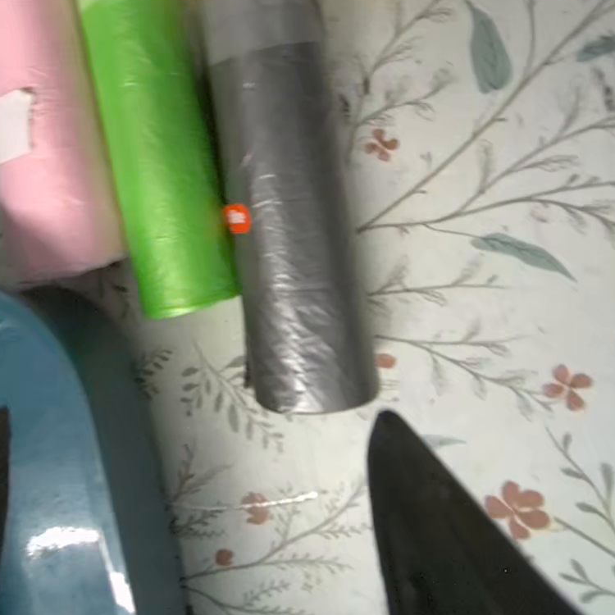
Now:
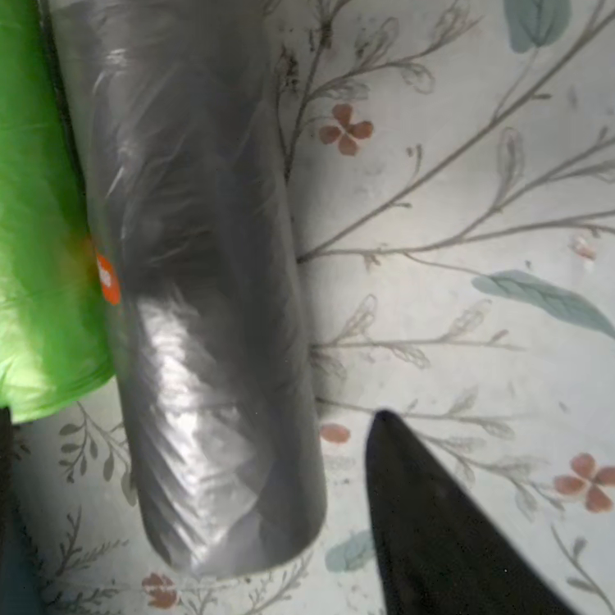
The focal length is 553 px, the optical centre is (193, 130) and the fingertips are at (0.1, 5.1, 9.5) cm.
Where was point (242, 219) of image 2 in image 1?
[323, 176]
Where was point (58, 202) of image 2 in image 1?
[207, 178]
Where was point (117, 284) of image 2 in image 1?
[247, 218]
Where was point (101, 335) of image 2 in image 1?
[231, 263]
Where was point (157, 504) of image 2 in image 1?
[267, 365]
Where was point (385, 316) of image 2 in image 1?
[415, 269]
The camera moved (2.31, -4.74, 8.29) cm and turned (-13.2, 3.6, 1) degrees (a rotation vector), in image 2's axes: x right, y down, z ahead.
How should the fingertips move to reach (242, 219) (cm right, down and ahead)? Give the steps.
Same point in image 1: (323, 176)
Lens distortion: small
Without the rotation = (323, 176) rotated by (13.2, -3.6, -1) degrees = (287, 46)
Disparity in y = 46 − 219 = -173 px
Pixels from centre = 46 − 130 = -84 px
Depth = (focal length × move down − pixels from centre × move ahead) / disparity = (553 × (-4.74) − (-84) × 8.29) / (-173) = (-2621.22 − (-696.36)) / (-173) = -1924.86 / (-173) = 11.1 cm
Right of the camera = (x − centre x) × depth / focal length = (242 − 193) × 11.1 / 553 = 1.0 cm
Down from the camera = (y − centre y) × depth / focal length = (219 − 130) × 11.1 / 553 = 1.8 cm
Offset = (right, down, depth) − fingertips = (1.0, 1.8, 11.1) − (0.1, 5.1, 9.5) = (0.9, -3.3, 1.6) cm
Is that point where the fingertips would close? no
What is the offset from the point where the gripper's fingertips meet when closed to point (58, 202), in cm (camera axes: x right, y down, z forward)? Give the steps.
Same point in image 1: (207, 178)
Lens distortion: small
Without the rotation = (207, 178) rotated by (13.2, -3.6, -1) degrees = (172, 50)
Disparity in y = 50 − 202 = -152 px
Pixels from centre = 50 − 130 = -80 px
Depth = (focal length × move down − pixels from centre × move ahead) / disparity = (553 × (-4.74) − (-80) × 8.29) / (-152) = (-2621.22 − (-663.2)) / (-152) = -1958.02 / (-152) = 12.9 cm
Right of the camera = (x − centre x) × depth / focal length = (58 − 193) × 12.9 / 553 = -3.1 cm
Down from the camera = (y − centre y) × depth / focal length = (202 − 130) × 12.9 / 553 = 1.7 cm
Offset = (right, down, depth) − fingertips = (-3.1, 1.7, 12.9) − (0.1, 5.1, 9.5) = (-3.2, -3.4, 3.4) cm
Is that point where the fingertips would close? no
